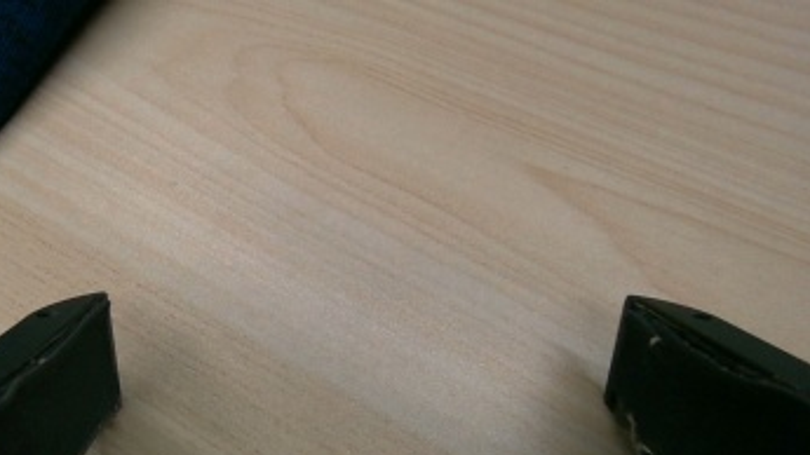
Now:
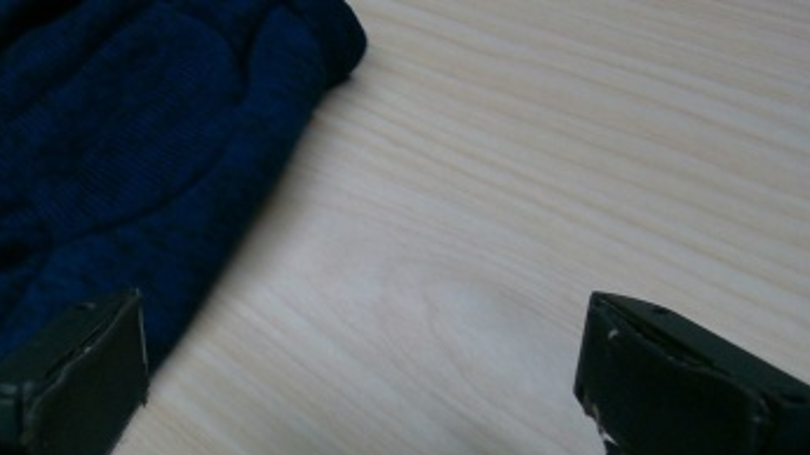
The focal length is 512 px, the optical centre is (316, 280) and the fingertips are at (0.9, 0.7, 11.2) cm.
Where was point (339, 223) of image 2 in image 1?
[189, 18]
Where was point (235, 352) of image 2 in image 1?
[69, 136]
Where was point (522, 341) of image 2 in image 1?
[379, 110]
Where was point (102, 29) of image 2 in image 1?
out of view
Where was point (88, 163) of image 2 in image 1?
out of view
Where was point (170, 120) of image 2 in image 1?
out of view
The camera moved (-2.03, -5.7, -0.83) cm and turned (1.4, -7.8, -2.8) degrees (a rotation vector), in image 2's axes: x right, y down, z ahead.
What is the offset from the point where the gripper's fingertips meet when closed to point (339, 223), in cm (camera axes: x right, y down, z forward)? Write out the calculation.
Same point in image 1: (189, 18)
Lens distortion: small
Without the rotation = (189, 18) rotated by (-1.4, 7.8, 2.8) degrees = (274, 35)
Shift in y = 35 − 223 = -188 px
Pixels from centre = 35 − 280 = -245 px
Depth = (focal length × move down − pixels from centre × move ahead) / shift = (512 × (-5.7) − (-245) × (-0.83)) / (-188) = (-2918.4 − 203.35) / (-188) = -3121.75 / (-188) = 16.6 cm
Right of the camera = (x − centre x) × depth / focal length = (339 − 316) × 16.6 / 512 = 0.7 cm
Down from the camera = (y − centre y) × depth / focal length = (223 − 280) × 16.6 / 512 = -1.8 cm
From the fingertips = (right, down, depth) − fingertips = (0.7, -1.8, 16.6) − (0.9, 0.7, 11.2) = (-0.2, -2.5, 5.4) cm
Would the fingertips close on that exact spot? no
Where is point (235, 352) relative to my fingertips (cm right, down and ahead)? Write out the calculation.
Same point in image 1: (69, 136)
Lens distortion: small
Without the rotation = (69, 136) rotated by (-1.4, 7.8, 2.8) degrees = (158, 147)
Shift in y = 147 − 352 = -205 px
Pixels from centre = 147 − 280 = -133 px
Depth = (focal length × move down − pixels from centre × move ahead) / shift = (512 × (-5.7) − (-133) × (-0.83)) / (-205) = (-2918.4 − 110.39) / (-205) = -3028.79 / (-205) = 14.8 cm
Right of the camera = (x − centre x) × depth / focal length = (235 − 316) × 14.8 / 512 = -2.3 cm
Down from the camera = (y − centre y) × depth / focal length = (352 − 280) × 14.8 / 512 = 2.1 cm
From the fingertips = (right, down, depth) − fingertips = (-2.3, 2.1, 14.8) − (0.9, 0.7, 11.2) = (-3.2, 1.4, 3.6) cm
Would the fingertips close on that exact spot? no
